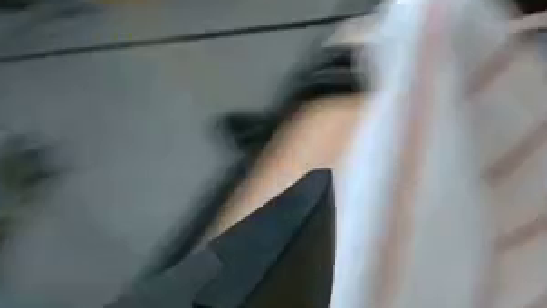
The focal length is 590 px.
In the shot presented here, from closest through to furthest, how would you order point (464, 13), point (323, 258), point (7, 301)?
1. point (323, 258)
2. point (464, 13)
3. point (7, 301)

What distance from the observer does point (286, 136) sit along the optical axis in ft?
2.149

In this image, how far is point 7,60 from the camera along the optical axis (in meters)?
4.803

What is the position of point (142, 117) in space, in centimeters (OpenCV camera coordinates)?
(-64.8, -19.7, 319.3)

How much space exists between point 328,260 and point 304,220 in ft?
0.043

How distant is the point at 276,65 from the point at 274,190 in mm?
2433

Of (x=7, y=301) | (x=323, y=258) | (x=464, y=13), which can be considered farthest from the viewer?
(x=7, y=301)

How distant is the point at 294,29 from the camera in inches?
126.87

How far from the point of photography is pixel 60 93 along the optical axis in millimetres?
3963

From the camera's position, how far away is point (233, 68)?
317.7cm

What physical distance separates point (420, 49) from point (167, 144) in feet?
9.008

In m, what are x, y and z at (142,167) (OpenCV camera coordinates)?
(-0.555, 0.053, 2.764)

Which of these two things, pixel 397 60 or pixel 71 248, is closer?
pixel 397 60

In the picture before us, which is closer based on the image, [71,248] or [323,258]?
[323,258]

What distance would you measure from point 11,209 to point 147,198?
794mm

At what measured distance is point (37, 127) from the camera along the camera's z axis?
3.648 meters

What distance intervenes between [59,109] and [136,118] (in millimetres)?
778

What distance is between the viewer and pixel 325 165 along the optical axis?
22.97 inches

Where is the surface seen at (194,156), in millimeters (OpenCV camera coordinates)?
(-320, 6, 2647)

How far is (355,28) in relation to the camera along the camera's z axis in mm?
777

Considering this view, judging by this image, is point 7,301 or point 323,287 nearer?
point 323,287

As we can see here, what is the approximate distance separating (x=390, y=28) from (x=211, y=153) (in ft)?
8.074

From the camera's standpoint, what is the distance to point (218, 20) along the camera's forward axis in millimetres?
3789
